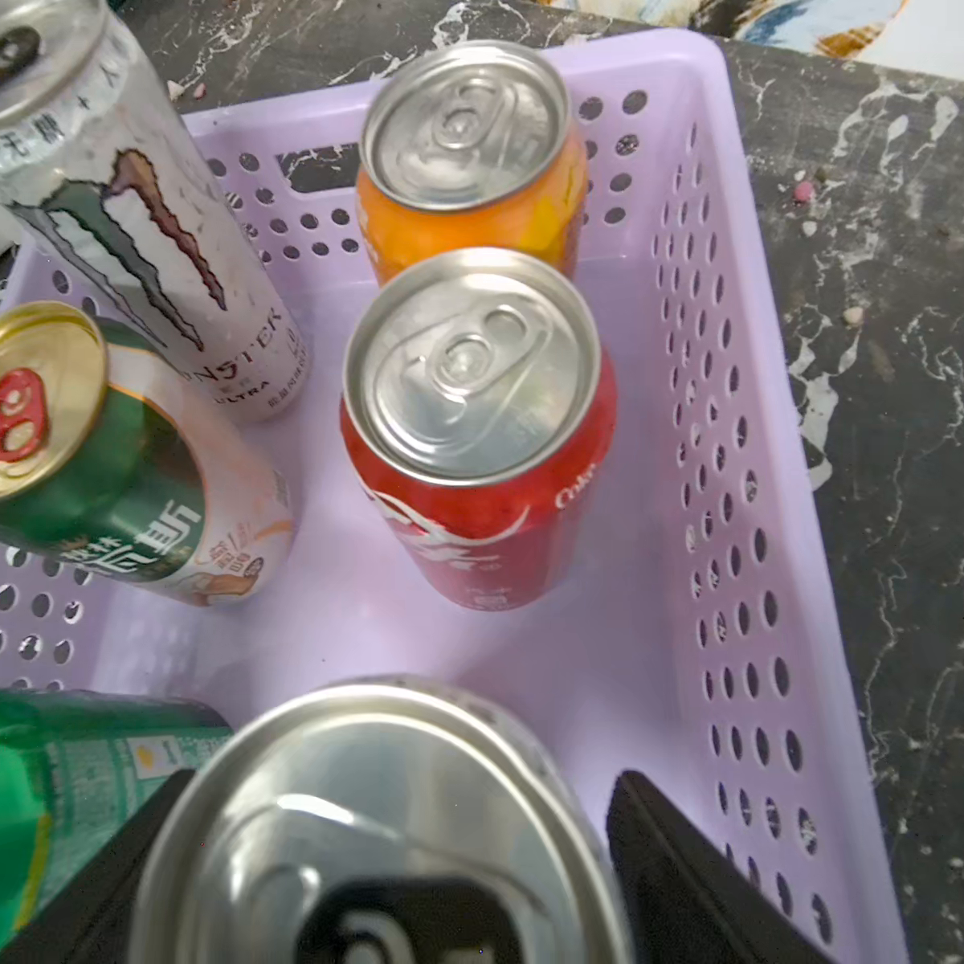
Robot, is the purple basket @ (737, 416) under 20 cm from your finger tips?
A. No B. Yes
B
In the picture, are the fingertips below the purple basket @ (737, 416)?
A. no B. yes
B
